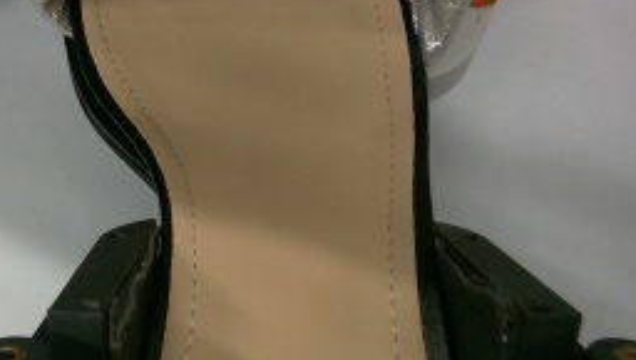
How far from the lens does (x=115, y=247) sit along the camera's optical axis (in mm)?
84

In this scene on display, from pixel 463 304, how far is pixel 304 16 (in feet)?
0.223

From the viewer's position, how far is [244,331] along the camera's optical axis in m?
0.080

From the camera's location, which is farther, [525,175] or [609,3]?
[609,3]

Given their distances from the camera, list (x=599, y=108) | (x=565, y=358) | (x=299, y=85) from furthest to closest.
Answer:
1. (x=599, y=108)
2. (x=299, y=85)
3. (x=565, y=358)

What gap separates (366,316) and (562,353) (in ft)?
0.086

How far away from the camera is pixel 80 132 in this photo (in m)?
0.149

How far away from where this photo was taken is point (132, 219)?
0.139 m

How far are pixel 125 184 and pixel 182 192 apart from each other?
0.059 meters

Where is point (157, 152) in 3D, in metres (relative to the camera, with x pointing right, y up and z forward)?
(-0.029, 0.005, 0.094)

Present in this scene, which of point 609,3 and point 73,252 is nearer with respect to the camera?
point 73,252

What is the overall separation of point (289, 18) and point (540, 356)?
8.0cm

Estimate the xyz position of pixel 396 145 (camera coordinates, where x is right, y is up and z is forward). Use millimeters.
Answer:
(13, 6, 100)

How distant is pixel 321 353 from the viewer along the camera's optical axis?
0.079m

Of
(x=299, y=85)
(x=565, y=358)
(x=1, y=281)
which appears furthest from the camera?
(x=1, y=281)

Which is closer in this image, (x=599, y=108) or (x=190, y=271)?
(x=190, y=271)

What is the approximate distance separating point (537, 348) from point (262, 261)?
1.60 inches

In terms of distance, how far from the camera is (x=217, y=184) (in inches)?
3.66

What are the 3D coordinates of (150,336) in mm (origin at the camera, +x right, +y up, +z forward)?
(-25, -24, 78)

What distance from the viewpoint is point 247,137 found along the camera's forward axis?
9.8 cm

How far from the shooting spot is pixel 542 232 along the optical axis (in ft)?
0.464

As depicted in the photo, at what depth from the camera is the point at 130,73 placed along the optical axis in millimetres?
103

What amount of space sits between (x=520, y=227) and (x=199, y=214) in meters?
0.087
